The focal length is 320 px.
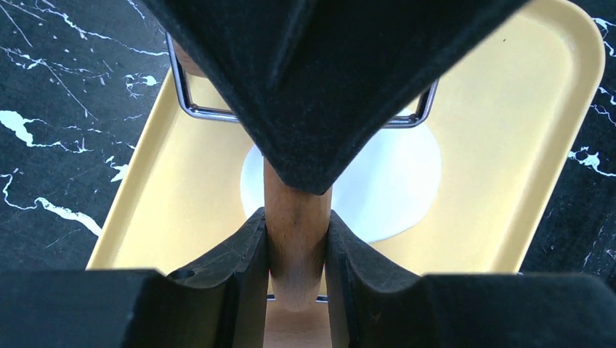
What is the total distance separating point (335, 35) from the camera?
53 mm

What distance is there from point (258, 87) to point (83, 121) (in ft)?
0.568

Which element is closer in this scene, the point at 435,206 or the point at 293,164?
the point at 293,164

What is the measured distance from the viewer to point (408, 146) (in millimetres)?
180

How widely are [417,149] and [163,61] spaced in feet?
0.516

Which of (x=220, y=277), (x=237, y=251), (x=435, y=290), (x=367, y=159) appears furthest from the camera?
(x=367, y=159)

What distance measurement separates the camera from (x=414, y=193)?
18.0 centimetres

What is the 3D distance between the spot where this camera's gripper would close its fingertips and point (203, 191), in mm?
65

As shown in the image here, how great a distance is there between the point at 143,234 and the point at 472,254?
0.634 feet

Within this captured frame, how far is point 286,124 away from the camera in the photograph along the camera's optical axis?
0.224 ft

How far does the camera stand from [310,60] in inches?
2.24

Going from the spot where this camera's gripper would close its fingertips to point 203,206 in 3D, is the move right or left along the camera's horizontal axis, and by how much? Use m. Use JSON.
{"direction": "left", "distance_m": 0.055}

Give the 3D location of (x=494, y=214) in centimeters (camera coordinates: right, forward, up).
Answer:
(11.2, 18.2, -2.2)

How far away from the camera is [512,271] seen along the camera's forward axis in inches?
7.01

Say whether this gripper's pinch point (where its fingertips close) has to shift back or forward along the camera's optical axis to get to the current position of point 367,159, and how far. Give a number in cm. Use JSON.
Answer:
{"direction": "forward", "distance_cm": 3.0}

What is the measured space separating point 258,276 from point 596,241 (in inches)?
8.23

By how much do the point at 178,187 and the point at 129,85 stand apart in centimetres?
6.8

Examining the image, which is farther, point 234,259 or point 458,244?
point 458,244

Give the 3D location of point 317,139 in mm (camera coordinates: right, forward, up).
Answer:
(3, 70, 8)

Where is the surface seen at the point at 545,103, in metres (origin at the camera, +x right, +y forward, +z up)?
(0.143, 0.182, 0.043)

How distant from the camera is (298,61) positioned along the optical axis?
0.188 feet

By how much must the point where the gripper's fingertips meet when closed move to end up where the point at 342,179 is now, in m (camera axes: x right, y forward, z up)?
(0.025, 0.030, 0.016)

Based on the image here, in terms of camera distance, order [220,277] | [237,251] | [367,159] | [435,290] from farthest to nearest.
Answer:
[367,159]
[237,251]
[220,277]
[435,290]

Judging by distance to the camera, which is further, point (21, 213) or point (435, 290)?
point (21, 213)

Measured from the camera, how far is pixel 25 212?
0.185m

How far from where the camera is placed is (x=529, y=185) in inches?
7.17

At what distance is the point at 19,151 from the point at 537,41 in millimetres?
312
